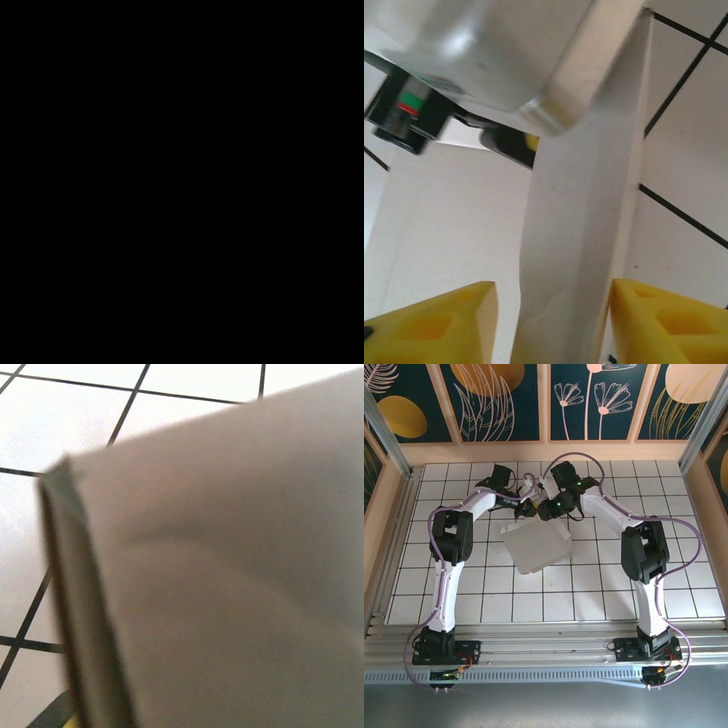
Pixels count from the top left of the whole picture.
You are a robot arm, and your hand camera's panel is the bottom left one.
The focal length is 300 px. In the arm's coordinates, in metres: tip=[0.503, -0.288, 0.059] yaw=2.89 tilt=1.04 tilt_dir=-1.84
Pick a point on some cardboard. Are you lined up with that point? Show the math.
Cardboard: pixel (279, 576)
Where the gripper would land if it went straight down: (217, 679)
Error right in the picture ≈ 0.031 m
Error up in the picture ≈ 0.051 m
Picture right, in the arm's axes = (cos(yaw), sin(yaw)) = (cos(2.89), sin(2.89)) = (-0.969, 0.249)
Picture up, in the arm's axes = (-sin(yaw), cos(yaw)) = (-0.249, -0.969)
Move = error right · picture right + error up · picture up = 0.031 · (-0.969, 0.249) + 0.051 · (-0.249, -0.969) = (-0.043, -0.042) m
Target = tip + move = (0.503, -0.288) + (-0.043, -0.042) = (0.460, -0.330) m
Distance to move = √((-0.043)² + (-0.042)²) = 0.060 m
Lined up (within 0.02 m)? 0.060 ≥ 0.02, so no
